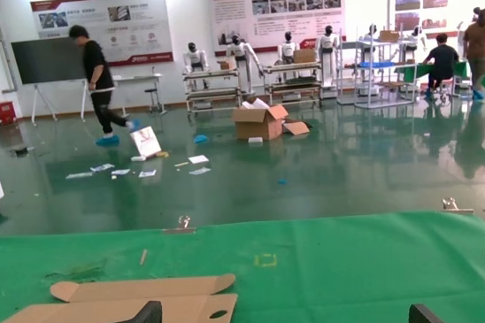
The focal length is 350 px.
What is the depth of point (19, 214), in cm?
289.7
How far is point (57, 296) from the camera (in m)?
0.559
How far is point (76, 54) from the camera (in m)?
6.799
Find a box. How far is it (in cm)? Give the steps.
Position in the image: (256, 121)
Edges: (236, 123), (281, 122)
Size in the image = sqrt((281 - 236)^2 + (123 - 122)^2) = 45 px
Real size: about 58.1 cm
Depth = focal length * real size / size in the image = 350 * 58.1 / 45 = 451.9 cm
